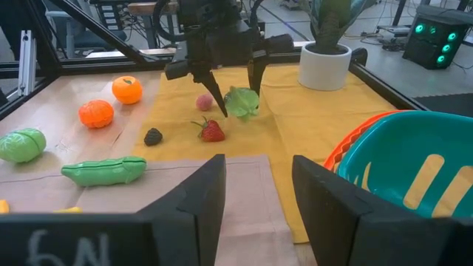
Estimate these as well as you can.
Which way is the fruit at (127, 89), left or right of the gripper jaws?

Left.

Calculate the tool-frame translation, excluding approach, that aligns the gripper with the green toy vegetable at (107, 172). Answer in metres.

Left: 0.16 metres and down: 0.09 metres.

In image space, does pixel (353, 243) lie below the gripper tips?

Yes.

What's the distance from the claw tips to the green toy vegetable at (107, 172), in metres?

0.24 metres.

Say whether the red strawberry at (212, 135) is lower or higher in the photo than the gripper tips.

Higher.

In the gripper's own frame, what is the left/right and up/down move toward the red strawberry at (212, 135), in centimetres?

Left: 4 centimetres and down: 7 centimetres.

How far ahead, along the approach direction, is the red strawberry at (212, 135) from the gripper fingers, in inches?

9 inches.

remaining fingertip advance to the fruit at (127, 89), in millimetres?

345 millimetres.

